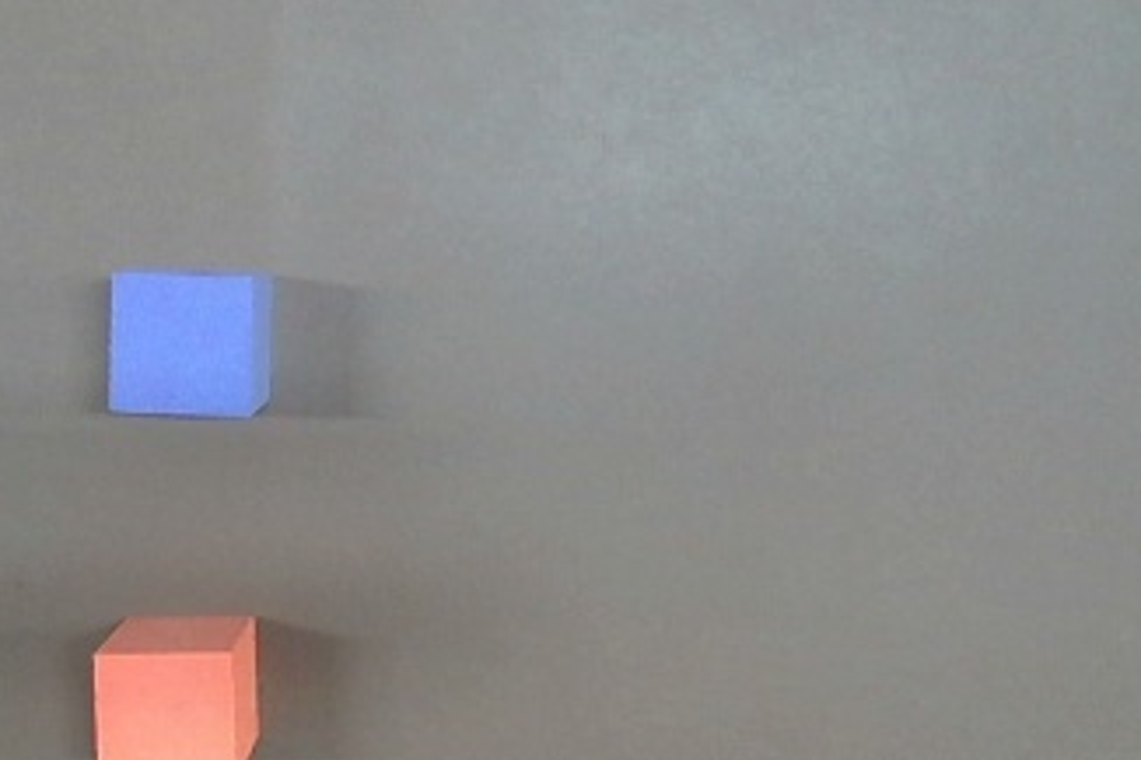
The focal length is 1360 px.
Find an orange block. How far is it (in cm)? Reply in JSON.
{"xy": [176, 674], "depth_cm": 59.8}
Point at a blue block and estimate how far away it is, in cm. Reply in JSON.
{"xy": [190, 337], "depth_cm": 57.6}
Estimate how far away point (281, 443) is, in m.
0.65
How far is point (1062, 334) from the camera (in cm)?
63.6
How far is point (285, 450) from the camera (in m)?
0.65
